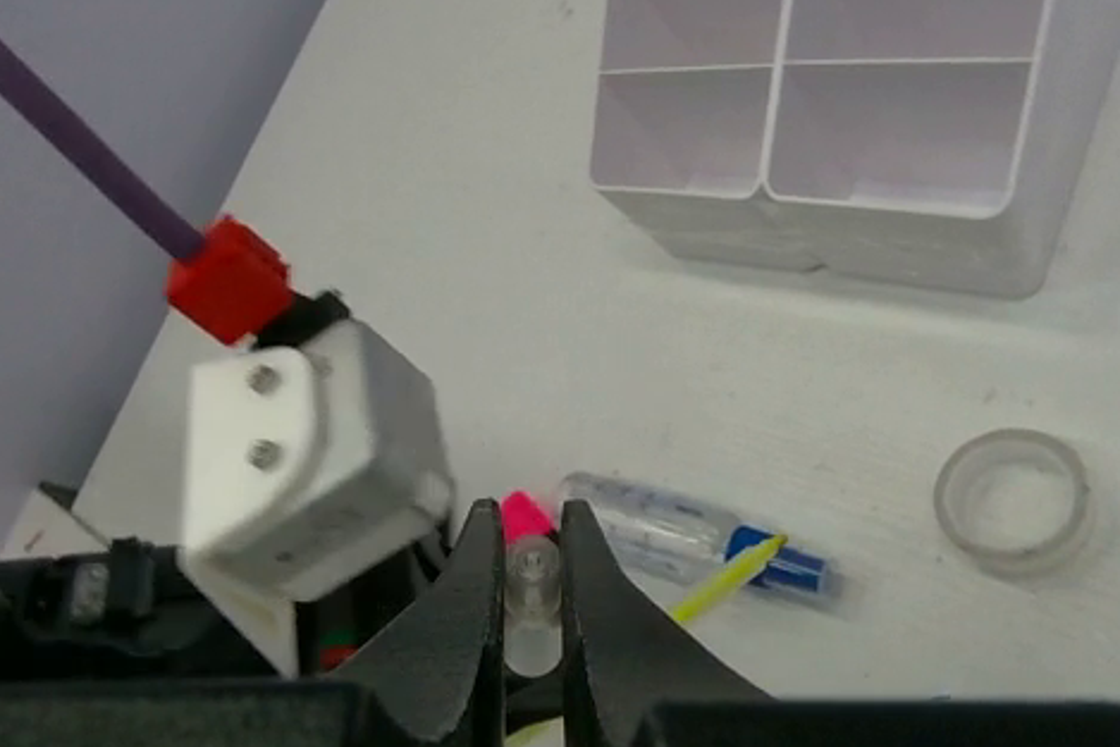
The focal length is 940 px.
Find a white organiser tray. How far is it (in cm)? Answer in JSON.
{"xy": [868, 27], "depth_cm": 37.8}
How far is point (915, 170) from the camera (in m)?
0.388
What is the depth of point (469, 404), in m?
0.532
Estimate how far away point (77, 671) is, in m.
0.219
